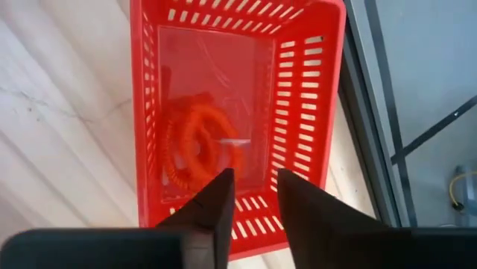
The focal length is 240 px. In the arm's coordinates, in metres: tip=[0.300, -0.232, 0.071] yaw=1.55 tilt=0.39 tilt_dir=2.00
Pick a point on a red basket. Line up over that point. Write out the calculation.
Red basket: pixel (247, 51)
Where the gripper would land: (215, 142)
Offset right in the picture ≈ 0.026 m
Offset up in the picture ≈ 0.066 m
Picture right, in the arm's axes = (cos(yaw), sin(yaw)) = (cos(1.55), sin(1.55)) = (0.021, 1.000)
Picture up, in the arm's axes = (-sin(yaw), cos(yaw)) = (-1.000, 0.021)
Move = offset right · picture right + offset up · picture up = 0.026 · (0.021, 1.000) + 0.066 · (-1.000, 0.021) = (-0.065, 0.027) m
New position = tip + move = (0.300, -0.232) + (-0.065, 0.027) = (0.235, -0.205) m
Length of the move = √((-0.065)² + 0.027²) = 0.070 m
Lined up to begin with (within 0.02 m)? 0.070 ≥ 0.02, so no
